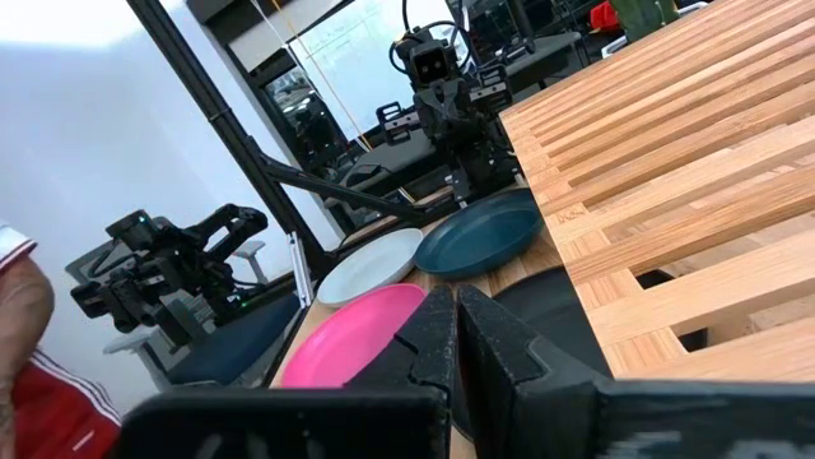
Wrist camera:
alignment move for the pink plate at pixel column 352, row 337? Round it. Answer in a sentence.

To line the gripper up with the pink plate, it should move 9 cm left and 26 cm down.

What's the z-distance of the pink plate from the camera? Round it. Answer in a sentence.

The camera is separated from the pink plate by 53 cm.

